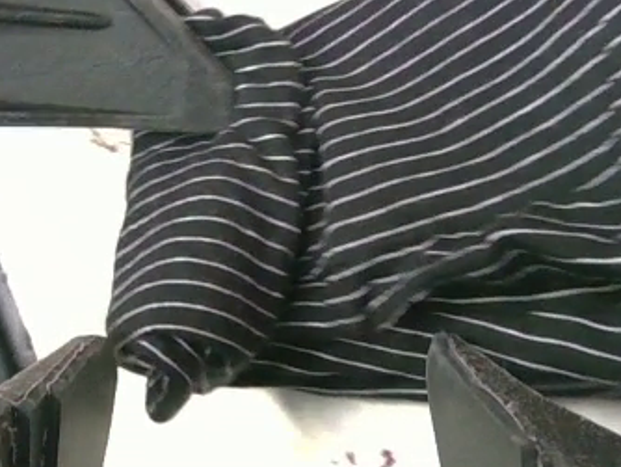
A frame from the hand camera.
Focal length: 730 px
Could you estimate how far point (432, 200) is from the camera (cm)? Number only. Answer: 15.0
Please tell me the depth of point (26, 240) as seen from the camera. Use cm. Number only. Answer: 26.6
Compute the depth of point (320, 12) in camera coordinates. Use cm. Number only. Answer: 19.1
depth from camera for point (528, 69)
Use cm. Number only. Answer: 14.8
